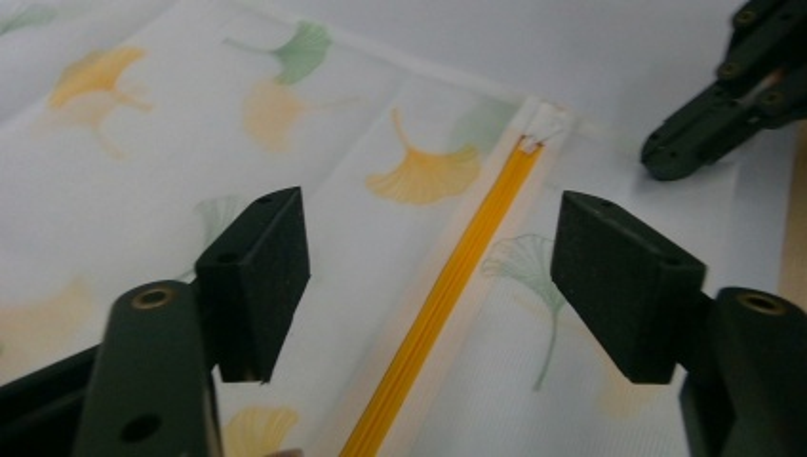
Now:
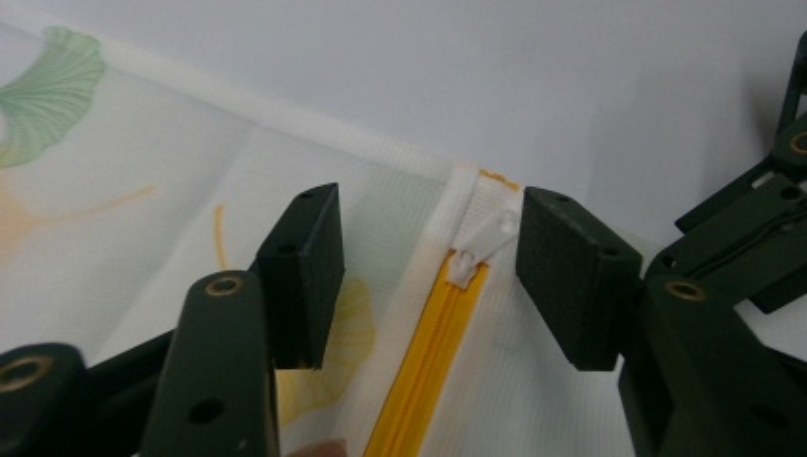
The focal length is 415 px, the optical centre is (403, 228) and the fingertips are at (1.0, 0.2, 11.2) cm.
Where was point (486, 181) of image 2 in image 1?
[545, 105]
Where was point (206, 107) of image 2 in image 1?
[385, 62]
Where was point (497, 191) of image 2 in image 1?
[551, 110]
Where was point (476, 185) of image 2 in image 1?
[538, 107]
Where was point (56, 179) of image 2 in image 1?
[310, 90]
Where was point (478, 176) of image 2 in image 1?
[540, 102]
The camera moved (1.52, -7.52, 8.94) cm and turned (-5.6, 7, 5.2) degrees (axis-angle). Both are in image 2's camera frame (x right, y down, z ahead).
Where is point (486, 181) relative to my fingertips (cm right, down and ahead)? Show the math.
In image 1: (545, 105)
Lens distortion: small
Corrected for the turn = (545, 105) rotated by (5.6, -7, -5.2) degrees = (481, 54)
Shift in y = 54 - 181 = -127 px
Pixels from centre = 54 - 228 = -174 px
Depth = (focal length × move down - pixels from centre × move ahead) / shift = (415 × (-7.52) - (-174) × 8.94) / (-127) = (-3120.8 - (-1555.56)) / (-127) = -1565.24 / (-127) = 12.3 cm
Right of the camera = (x - centre x) × depth / focal length = (486 - 403) × 12.3 / 415 = 2.5 cm
Down from the camera = (y - centre y) × depth / focal length = (181 - 228) × 12.3 / 415 = -1.4 cm
Offset = (right, down, depth) - fingertips = (2.5, -1.4, 12.3) - (1.0, 0.2, 11.2) = (1.5, -1.6, 1.1) cm
Between the fingers? no
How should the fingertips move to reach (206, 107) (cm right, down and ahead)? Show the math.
In image 1: (385, 62)
Lens distortion: small
Corrected for the turn = (385, 62) rotated by (5.6, -7, -5.2) degrees = (314, 15)
Shift in x = 314 - 206 = 108 px
Pixels from centre = 314 - 403 = -89 px
Depth = (focal length × move right - pixels from centre × move ahead) / shift = (415 × 1.52 - (-89) × 8.94) / 108 = (630.8 - (-795.66)) / 108 = 1426.46 / 108 = 13.2 cm
Right of the camera = (x - centre x) × depth / focal length = (206 - 403) × 13.2 / 415 = -6.3 cm
Down from the camera = (y - centre y) × depth / focal length = (107 - 228) × 13.2 / 415 = -3.8 cm
Offset = (right, down, depth) - fingertips = (-6.3, -3.8, 13.2) - (1.0, 0.2, 11.2) = (-7.3, -4.0, 2.0) cm
Between the fingers? no
